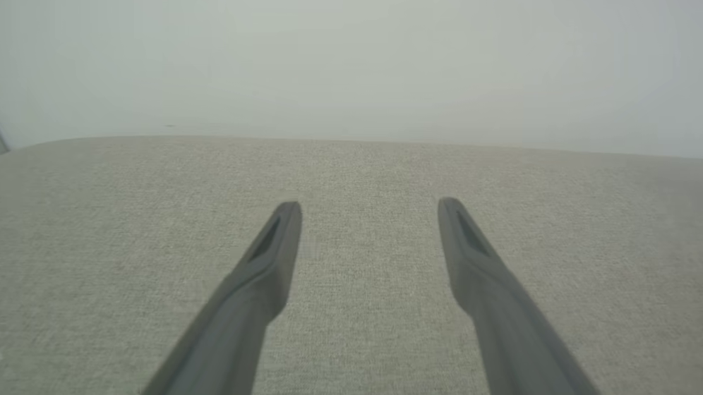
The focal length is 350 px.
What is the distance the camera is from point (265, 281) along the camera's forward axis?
0.079 meters

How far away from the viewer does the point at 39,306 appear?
0.699ft

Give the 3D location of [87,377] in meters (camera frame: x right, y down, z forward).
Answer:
(-0.130, 0.089, 0.180)

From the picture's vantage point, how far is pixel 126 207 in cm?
28.4

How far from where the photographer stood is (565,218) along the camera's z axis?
28.0cm

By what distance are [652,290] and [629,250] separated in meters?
0.039

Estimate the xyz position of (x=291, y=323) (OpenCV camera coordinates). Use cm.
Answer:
(-3.3, 7.1, 20.1)

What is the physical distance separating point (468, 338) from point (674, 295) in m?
0.160

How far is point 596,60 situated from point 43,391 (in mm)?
686

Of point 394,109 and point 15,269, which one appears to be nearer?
point 15,269

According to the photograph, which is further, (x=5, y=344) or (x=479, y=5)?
(x=479, y=5)

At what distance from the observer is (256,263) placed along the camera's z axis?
0.081 meters

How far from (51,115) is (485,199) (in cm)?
65.2

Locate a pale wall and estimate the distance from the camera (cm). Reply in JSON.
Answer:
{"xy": [389, 33], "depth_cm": 47.7}

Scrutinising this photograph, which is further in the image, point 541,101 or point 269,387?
point 541,101

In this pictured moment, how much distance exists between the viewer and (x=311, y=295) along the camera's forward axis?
0.708 ft

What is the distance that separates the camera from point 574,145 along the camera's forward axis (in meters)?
0.574

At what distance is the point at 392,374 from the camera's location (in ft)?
0.585
